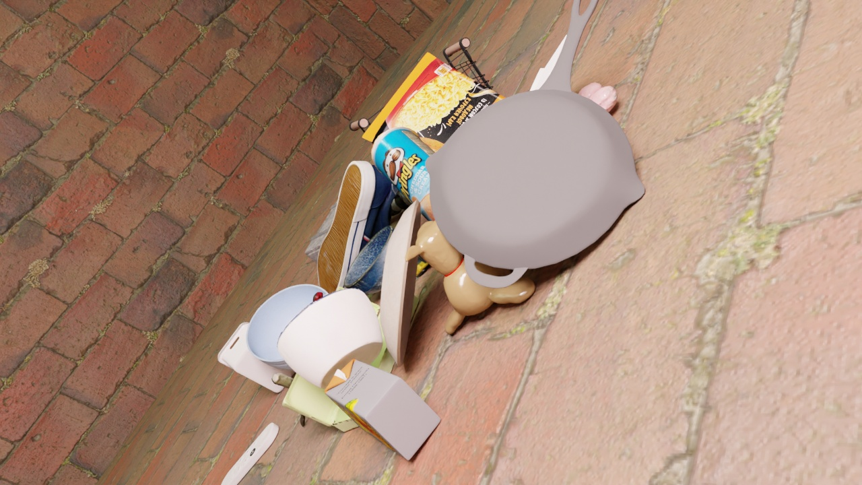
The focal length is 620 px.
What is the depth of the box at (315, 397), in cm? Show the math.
Endpoints: (282, 405), (395, 362)
Real span: about 15.1 cm
Span in pixels = sqrt((395 - 282)^2 + (405 - 362)^2) = 121 px
Distance from the camera = focal length * real span / span in pixels = 620 * 15.1 / 121 = 77.4 cm
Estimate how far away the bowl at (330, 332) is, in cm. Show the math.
Endpoints: (285, 361), (376, 313)
Real span: about 11.6 cm
Span in pixels = sqrt((376 - 285)^2 + (361 - 313)^2) = 103 px
Distance from the camera = focal length * real span / span in pixels = 620 * 11.6 / 103 = 69.8 cm
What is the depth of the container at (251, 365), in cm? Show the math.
Endpoints: (232, 334), (279, 392)
Real span: about 12.9 cm
Span in pixels = sqrt((279 - 232)^2 + (392 - 334)^2) = 75 px
Distance from the camera = focal length * real span / span in pixels = 620 * 12.9 / 75 = 106.6 cm
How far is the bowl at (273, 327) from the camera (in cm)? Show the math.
Endpoints: (309, 284), (269, 365)
Real span: about 14.8 cm
Span in pixels = sqrt((309 - 269)^2 + (365 - 284)^2) = 90 px
Distance from the camera = focal length * real span / span in pixels = 620 * 14.8 / 90 = 102.0 cm
